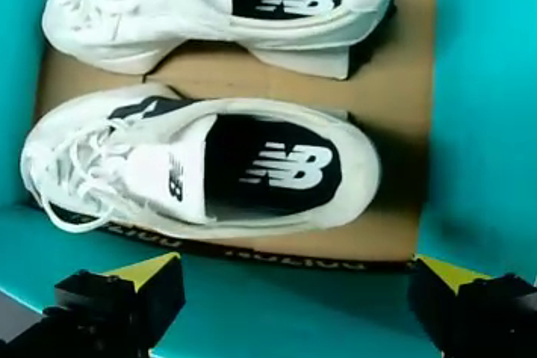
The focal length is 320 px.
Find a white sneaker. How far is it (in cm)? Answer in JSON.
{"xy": [139, 154], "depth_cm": 16.5}
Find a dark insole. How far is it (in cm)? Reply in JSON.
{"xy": [268, 168], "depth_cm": 21.1}
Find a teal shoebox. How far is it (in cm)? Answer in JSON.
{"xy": [263, 320], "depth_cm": 15.2}
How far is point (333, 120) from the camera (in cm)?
16.5
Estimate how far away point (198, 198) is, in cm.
14.7
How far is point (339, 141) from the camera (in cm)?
15.2
